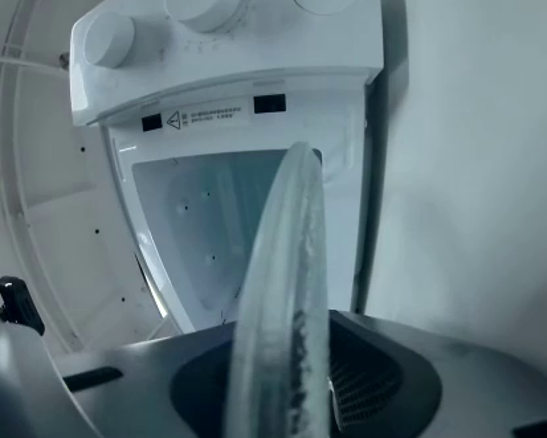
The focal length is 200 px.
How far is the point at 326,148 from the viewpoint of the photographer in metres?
0.128

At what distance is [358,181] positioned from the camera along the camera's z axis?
0.131m

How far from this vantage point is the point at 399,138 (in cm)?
10.4

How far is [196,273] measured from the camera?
0.976ft

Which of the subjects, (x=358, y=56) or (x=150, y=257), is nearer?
(x=358, y=56)

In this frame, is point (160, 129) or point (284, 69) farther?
point (160, 129)

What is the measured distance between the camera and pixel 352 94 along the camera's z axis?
0.358 ft

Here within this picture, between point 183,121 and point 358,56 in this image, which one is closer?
point 358,56

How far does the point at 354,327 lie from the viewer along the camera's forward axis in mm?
78

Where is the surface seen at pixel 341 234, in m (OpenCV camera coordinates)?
(0.053, 0.013, 0.151)

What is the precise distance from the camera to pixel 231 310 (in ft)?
1.191

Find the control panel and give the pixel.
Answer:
(227,19)

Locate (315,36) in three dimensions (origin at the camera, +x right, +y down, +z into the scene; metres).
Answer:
(0.017, -0.091, 0.077)

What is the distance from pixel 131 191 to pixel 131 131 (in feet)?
0.185

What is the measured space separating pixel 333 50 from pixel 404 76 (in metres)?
0.044

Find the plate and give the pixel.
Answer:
[280, 375]

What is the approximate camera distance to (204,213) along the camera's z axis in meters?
0.345

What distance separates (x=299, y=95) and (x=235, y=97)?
0.147ft

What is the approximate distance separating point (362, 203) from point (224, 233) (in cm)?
32.4
